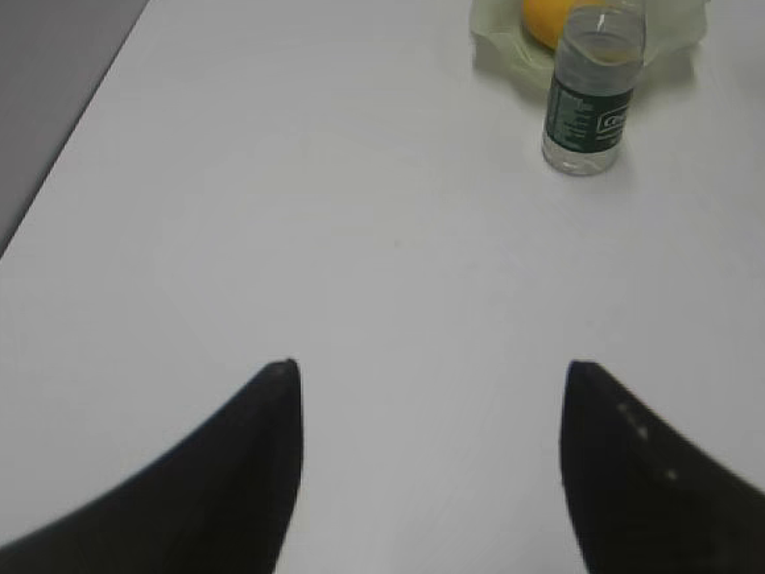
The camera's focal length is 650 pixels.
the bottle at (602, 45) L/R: right
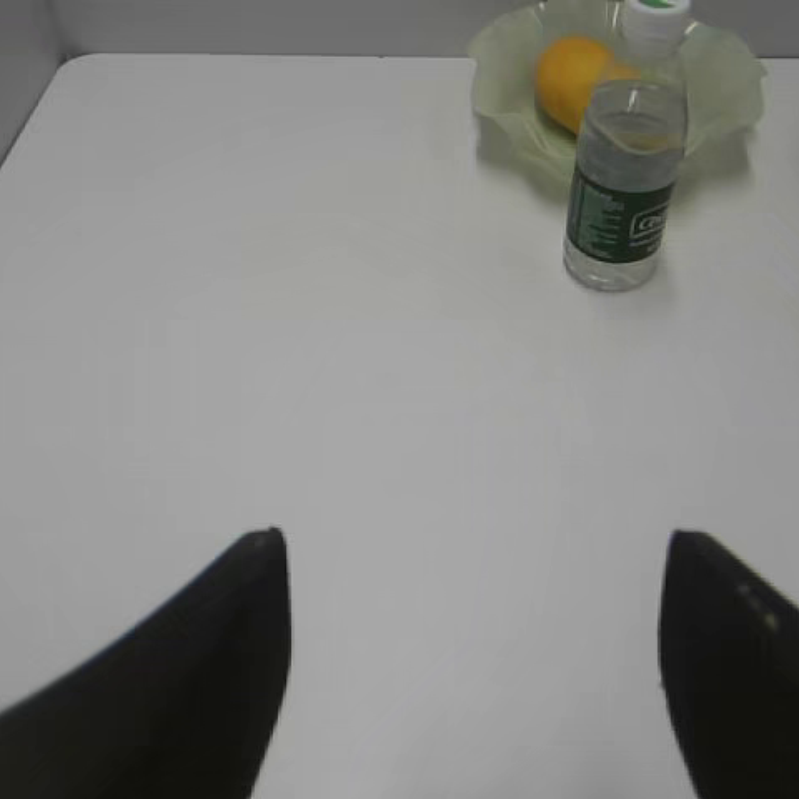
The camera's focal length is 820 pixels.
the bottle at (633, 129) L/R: right
